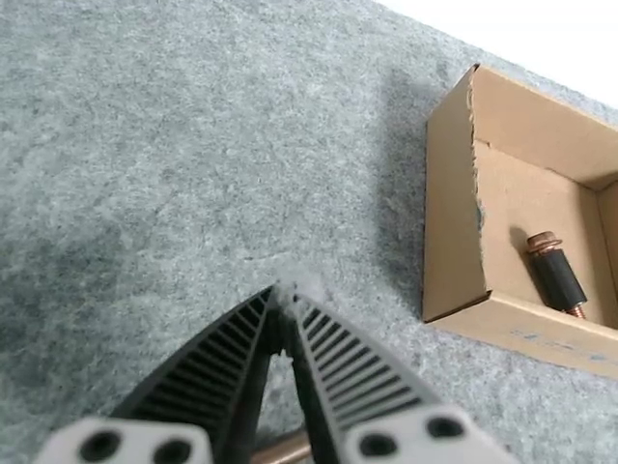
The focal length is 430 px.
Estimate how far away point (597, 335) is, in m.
0.201
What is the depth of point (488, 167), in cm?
30.0
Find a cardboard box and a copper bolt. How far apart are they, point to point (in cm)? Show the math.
Cardboard box: pixel (522, 166), depth ≈ 31.3 cm
Copper bolt: pixel (293, 447), depth ≈ 17.2 cm
Gap across the image ≈ 20.6 cm
Depth gap = 31.3 − 17.2 = 14.1 cm
Total distance = √(gap across the image² + depth gap²) = √(20.6² + 14.1²) = 25.0 cm
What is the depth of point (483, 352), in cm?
23.3
